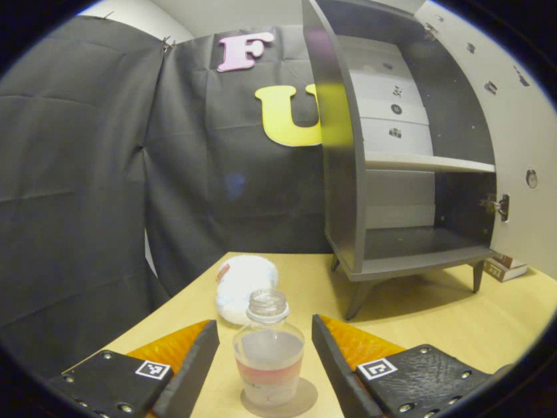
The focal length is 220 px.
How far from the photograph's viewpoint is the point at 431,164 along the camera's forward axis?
0.296 m

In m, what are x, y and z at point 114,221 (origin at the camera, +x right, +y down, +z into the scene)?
(-0.589, 0.048, 0.597)

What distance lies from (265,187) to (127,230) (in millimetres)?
554

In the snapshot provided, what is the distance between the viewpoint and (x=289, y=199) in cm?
74.2

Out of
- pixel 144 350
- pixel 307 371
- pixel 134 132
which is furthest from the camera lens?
pixel 134 132

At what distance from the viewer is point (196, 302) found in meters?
0.422

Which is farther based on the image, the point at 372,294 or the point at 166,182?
the point at 166,182

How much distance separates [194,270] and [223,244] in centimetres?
20.5

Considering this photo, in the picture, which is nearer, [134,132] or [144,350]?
[144,350]

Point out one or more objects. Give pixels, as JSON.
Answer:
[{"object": "coaster", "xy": [299, 401]}, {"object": "bottle", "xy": [268, 351]}]

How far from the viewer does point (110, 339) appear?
45.8 centimetres

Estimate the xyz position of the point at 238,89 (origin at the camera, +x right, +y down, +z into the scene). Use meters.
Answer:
(-0.155, -0.554, 0.725)

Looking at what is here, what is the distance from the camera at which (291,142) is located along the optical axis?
0.707 meters

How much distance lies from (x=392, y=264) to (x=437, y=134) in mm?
503

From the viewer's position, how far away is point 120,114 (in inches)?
23.47

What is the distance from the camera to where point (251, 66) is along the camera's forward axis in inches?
28.71

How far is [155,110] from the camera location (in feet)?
2.412

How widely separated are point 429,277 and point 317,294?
331mm
